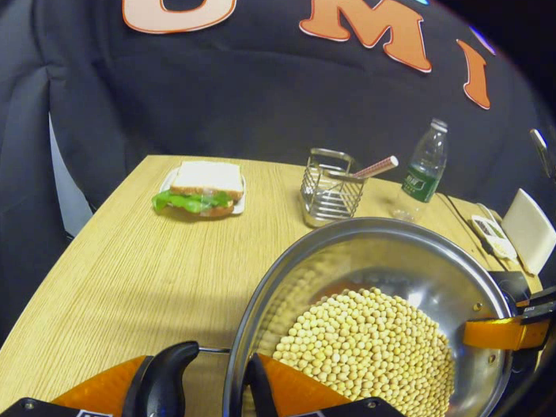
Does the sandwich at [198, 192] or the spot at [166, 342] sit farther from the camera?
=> the sandwich at [198, 192]
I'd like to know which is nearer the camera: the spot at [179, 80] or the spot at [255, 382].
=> the spot at [255, 382]
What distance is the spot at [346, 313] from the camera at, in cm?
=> about 19.9 cm
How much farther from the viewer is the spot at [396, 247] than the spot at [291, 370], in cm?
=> about 10.5 cm
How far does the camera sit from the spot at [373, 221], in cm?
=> about 19.4 cm
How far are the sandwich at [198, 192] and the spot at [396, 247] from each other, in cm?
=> about 24.8 cm
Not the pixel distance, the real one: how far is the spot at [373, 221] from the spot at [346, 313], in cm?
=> about 9.2 cm
